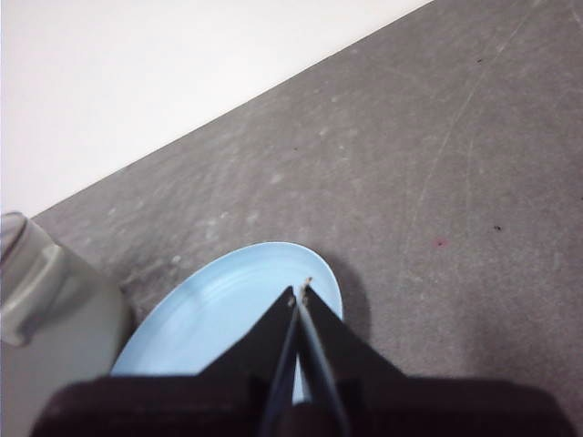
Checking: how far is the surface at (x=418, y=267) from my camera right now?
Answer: approx. 27.7 cm
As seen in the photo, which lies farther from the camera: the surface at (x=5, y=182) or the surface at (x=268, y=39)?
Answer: the surface at (x=5, y=182)
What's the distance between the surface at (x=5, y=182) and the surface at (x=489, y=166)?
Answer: approx. 100.4 cm
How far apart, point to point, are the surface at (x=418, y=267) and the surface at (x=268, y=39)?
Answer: approx. 56.1 cm
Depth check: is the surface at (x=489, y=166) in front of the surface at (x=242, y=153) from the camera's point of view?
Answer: yes
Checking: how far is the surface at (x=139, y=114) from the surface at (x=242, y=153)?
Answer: approx. 33.1 cm
